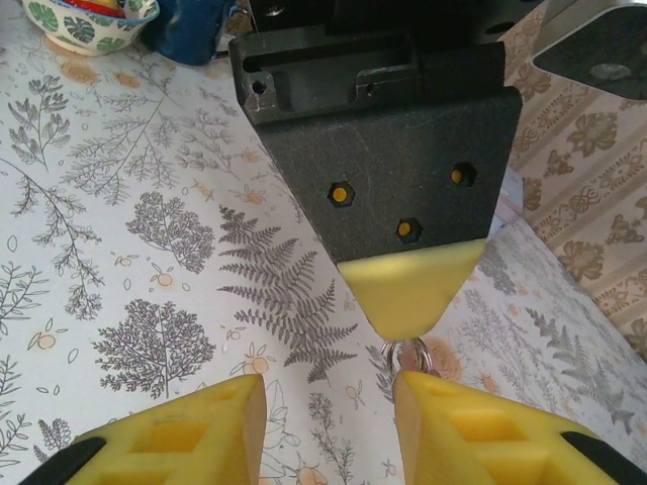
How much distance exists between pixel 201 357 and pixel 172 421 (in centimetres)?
17.1

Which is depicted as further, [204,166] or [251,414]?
[204,166]

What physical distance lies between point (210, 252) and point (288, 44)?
8.59 inches

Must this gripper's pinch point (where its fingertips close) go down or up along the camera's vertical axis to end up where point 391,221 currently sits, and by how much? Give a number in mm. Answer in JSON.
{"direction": "up", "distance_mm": 40}

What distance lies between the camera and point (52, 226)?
0.237 meters

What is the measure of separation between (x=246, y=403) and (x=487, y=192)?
6.8cm

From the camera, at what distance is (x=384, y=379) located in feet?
0.952

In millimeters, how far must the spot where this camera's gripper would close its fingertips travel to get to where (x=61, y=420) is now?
157

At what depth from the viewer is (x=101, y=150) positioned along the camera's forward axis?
29.6 centimetres

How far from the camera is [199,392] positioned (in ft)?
0.263

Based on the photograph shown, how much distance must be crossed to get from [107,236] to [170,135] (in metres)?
0.131

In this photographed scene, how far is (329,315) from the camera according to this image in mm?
303

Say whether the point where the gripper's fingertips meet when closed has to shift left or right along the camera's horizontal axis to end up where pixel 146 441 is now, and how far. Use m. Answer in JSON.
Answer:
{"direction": "left", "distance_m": 0.032}

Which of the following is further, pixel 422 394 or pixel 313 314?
pixel 313 314

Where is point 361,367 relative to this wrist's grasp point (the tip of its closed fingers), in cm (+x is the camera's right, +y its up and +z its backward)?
(2.4, -5.5, -19.3)

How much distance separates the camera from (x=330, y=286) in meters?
0.325

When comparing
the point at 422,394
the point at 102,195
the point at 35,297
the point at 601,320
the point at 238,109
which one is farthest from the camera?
the point at 601,320

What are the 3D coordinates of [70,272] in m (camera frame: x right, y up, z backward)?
(-0.147, -0.017, -0.225)

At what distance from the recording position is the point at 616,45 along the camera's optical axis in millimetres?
104

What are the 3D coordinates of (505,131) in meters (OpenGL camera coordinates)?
(0.040, 0.025, -0.087)

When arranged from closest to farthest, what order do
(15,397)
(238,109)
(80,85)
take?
(15,397)
(80,85)
(238,109)

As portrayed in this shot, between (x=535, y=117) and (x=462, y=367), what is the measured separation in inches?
20.02

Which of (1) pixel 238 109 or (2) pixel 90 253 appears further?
(1) pixel 238 109

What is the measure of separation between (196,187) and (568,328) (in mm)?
467

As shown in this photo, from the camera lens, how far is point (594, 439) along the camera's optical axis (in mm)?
62

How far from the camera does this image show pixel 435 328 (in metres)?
0.357

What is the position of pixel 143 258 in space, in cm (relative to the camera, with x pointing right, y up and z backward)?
(-11.9, -1.0, -25.5)
